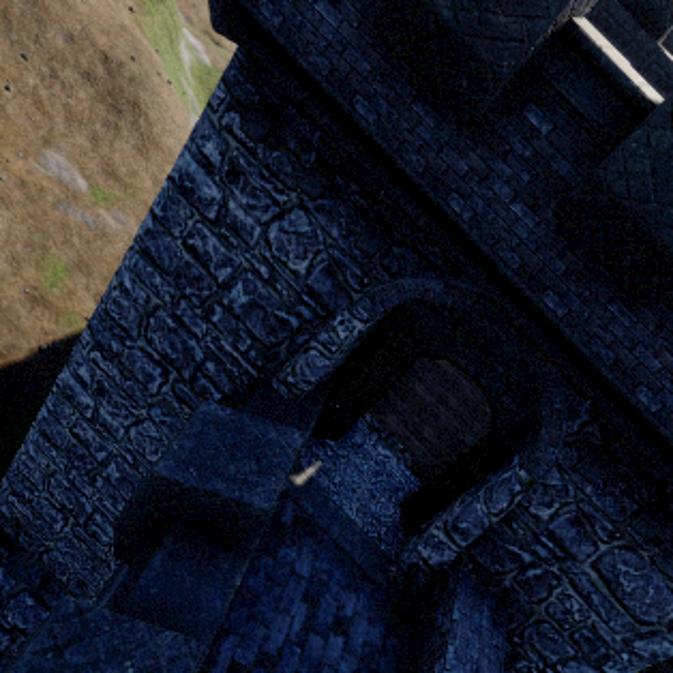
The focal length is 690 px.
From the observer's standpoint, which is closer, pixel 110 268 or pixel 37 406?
pixel 37 406

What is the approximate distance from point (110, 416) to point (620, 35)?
13.1 meters

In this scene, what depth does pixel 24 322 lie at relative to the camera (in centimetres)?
2191

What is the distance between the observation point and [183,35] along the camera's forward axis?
42989 millimetres

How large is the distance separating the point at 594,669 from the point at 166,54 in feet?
119

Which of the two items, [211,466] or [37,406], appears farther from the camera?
[37,406]

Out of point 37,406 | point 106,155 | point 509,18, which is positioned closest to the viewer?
point 509,18

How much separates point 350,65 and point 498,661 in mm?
7829

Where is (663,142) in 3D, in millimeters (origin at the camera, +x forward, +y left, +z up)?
(6049, -2912, 1698)

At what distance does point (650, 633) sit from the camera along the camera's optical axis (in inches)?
346

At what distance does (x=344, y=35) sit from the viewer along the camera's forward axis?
25.1 feet

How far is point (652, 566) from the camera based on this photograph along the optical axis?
8.46 metres

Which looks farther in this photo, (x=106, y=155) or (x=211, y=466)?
(x=106, y=155)

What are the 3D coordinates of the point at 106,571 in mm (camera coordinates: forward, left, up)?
(14130, 4697, -4879)

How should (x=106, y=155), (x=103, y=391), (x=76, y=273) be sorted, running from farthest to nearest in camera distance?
(x=106, y=155) → (x=76, y=273) → (x=103, y=391)

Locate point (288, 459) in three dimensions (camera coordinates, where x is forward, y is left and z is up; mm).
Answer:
(7936, 539, -1460)

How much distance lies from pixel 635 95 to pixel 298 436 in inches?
201

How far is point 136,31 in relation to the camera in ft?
112

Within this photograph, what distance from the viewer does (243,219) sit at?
9.63 meters

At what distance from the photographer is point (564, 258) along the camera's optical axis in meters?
7.29

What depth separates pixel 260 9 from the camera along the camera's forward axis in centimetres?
801

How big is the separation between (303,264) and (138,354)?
3674 mm

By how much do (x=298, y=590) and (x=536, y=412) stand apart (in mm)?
4239
